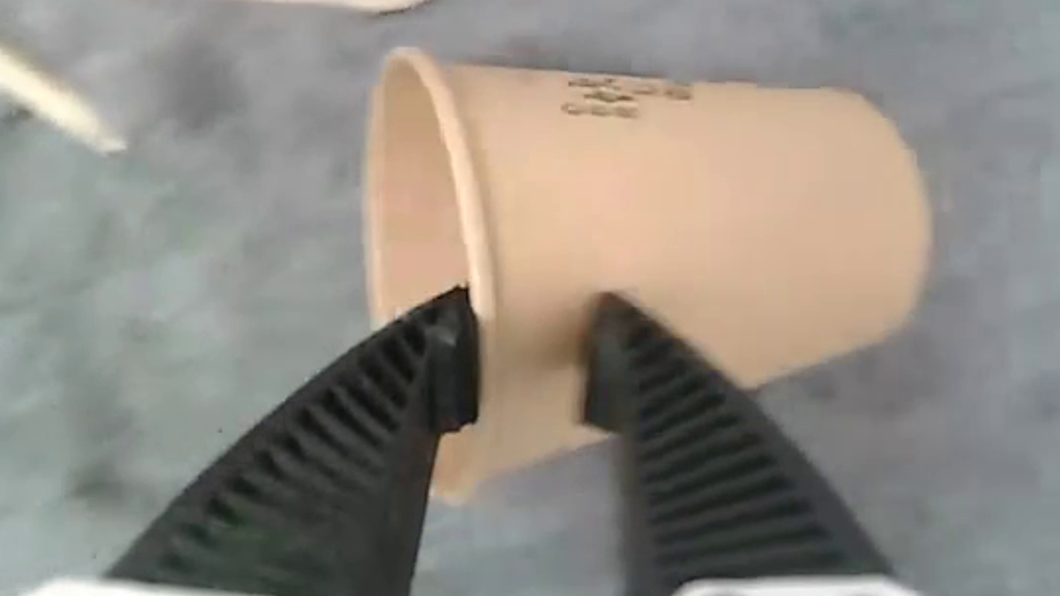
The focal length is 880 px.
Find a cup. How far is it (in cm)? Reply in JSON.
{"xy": [758, 215], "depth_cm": 15.0}
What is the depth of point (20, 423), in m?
0.178
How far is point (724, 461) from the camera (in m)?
0.095
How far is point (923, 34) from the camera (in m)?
0.217
